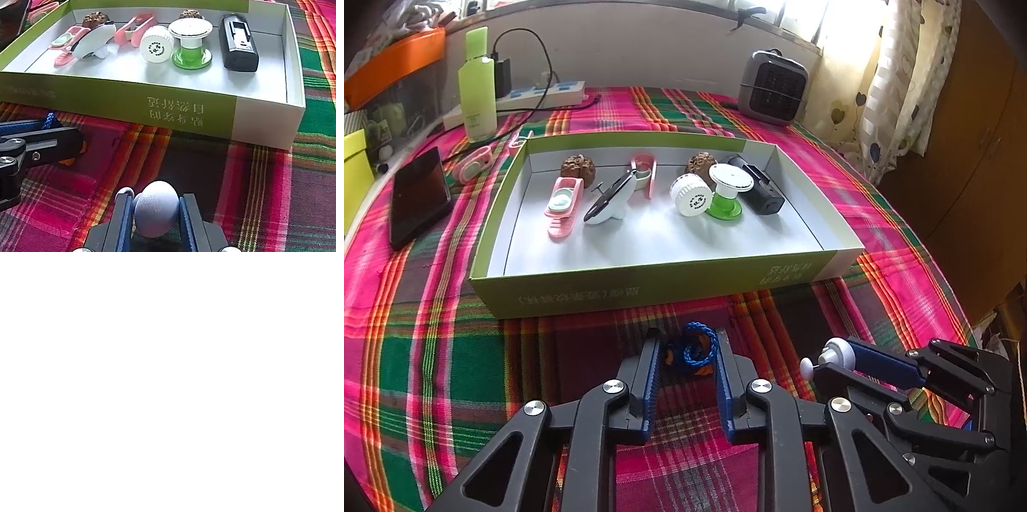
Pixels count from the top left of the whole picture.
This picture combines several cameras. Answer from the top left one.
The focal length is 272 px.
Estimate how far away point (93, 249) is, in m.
0.081
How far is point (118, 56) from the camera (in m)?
0.239
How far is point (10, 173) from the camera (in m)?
0.092
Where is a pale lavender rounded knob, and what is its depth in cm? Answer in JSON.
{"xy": [156, 210], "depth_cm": 11.0}
